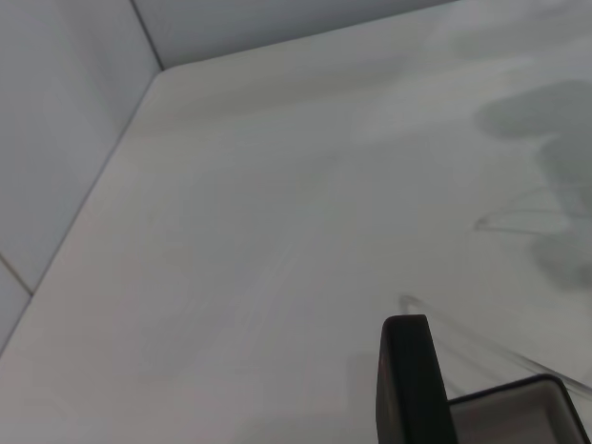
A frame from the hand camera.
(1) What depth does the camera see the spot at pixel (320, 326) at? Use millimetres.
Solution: 398 mm
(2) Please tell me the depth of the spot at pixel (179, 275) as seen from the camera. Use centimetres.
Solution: 47.8 cm
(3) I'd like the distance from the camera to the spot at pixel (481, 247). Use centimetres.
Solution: 41.9 cm
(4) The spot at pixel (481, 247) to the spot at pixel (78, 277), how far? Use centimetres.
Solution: 34.1 cm
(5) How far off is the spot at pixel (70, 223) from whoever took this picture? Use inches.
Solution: 23.6 in
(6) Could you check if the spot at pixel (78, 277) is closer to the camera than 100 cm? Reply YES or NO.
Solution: YES
